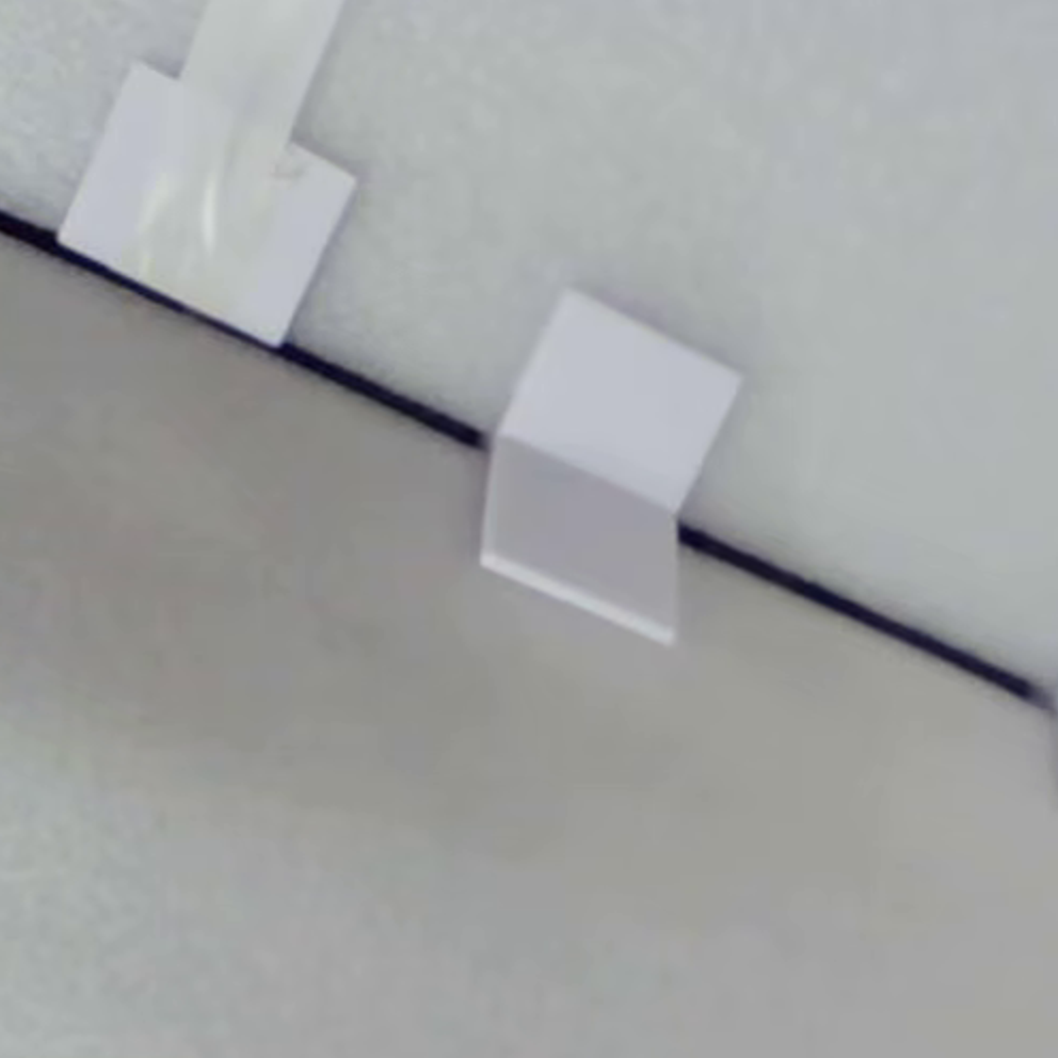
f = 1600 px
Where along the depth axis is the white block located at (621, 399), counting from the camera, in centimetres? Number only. 55.7
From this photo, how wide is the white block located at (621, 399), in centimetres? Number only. 7.1
